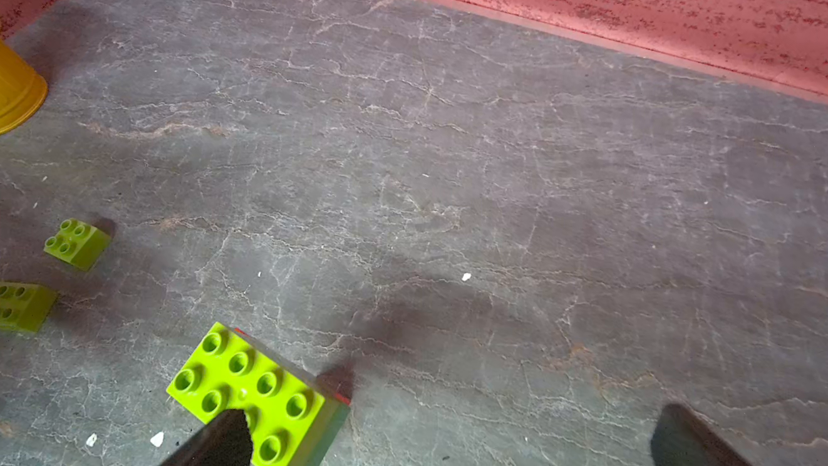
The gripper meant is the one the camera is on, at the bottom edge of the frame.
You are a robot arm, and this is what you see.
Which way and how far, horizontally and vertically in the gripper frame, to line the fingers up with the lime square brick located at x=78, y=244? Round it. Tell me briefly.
The gripper should go 0.31m to the left and 0.10m down.

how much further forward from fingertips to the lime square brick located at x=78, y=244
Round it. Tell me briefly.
Estimated 0.23m.

